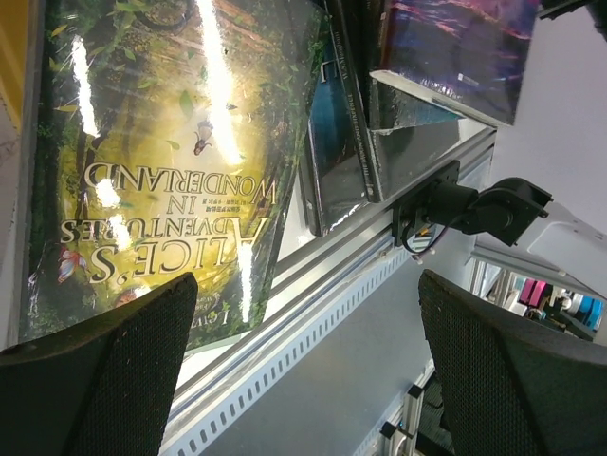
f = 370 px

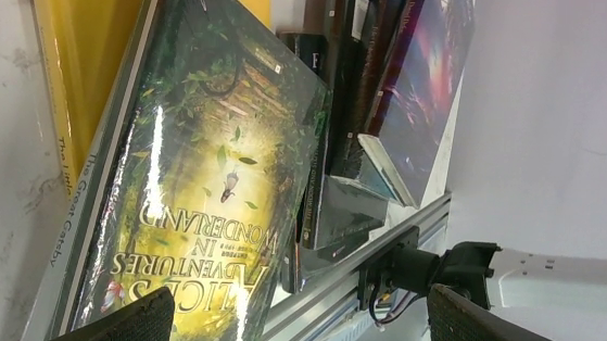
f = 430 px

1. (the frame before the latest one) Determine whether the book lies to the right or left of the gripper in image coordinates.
left
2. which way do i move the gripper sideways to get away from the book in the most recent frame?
right
